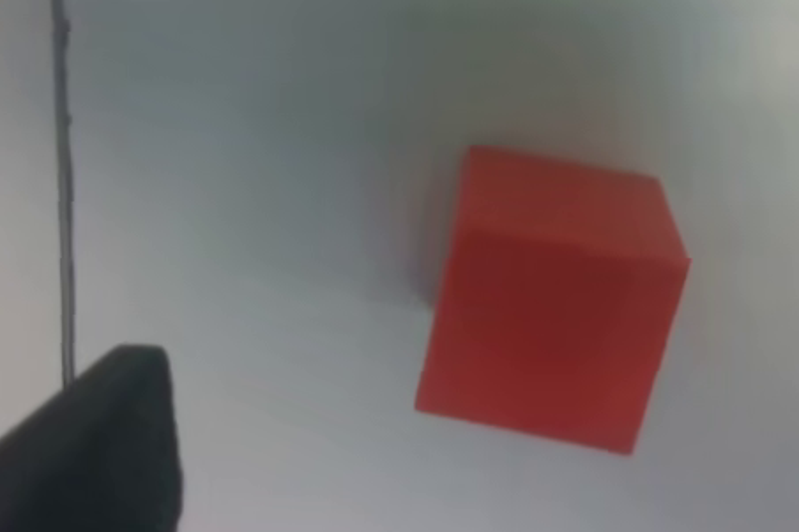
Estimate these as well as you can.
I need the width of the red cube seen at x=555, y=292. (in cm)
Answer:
The red cube seen at x=555, y=292: about 4.0 cm.
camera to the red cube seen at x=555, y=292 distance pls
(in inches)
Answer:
Its depth is about 7.2 in.
